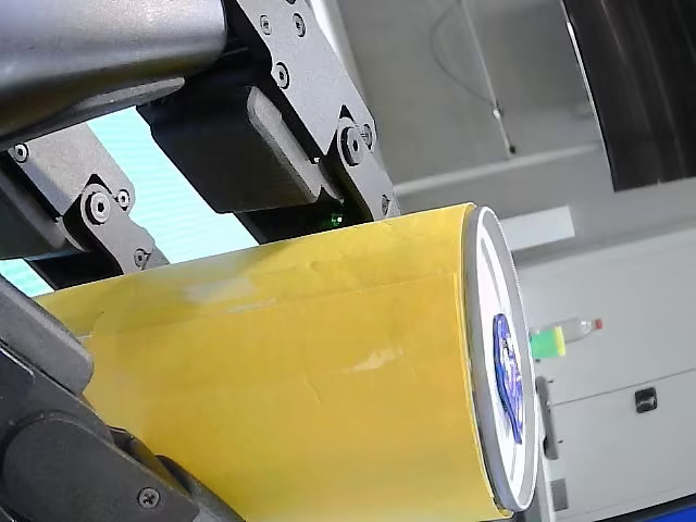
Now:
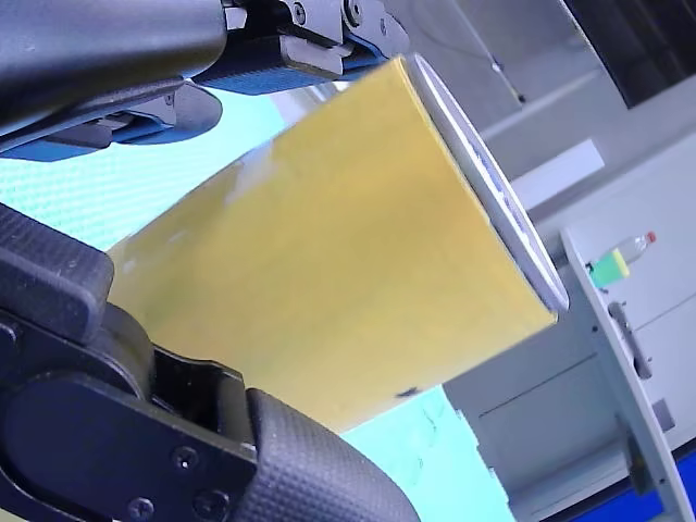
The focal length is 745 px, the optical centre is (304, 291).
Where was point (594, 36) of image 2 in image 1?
[601, 110]
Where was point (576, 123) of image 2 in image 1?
[559, 188]
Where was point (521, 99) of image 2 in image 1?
[511, 150]
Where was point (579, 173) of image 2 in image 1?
[546, 237]
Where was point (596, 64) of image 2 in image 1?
[596, 137]
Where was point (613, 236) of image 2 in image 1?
[561, 311]
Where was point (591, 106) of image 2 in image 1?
[578, 176]
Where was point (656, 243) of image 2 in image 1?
[600, 330]
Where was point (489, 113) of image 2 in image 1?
[477, 154]
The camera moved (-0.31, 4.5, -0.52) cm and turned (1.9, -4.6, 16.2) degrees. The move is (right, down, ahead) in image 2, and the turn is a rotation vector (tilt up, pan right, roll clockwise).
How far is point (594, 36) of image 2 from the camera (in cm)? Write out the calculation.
Match in image 1: (601, 110)
Lens distortion: too large to triangulate
Depth ≈ 203.4 cm
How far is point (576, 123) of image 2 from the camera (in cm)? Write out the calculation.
Match in image 1: (559, 188)
Lens distortion: too large to triangulate
Depth ≈ 227.7 cm
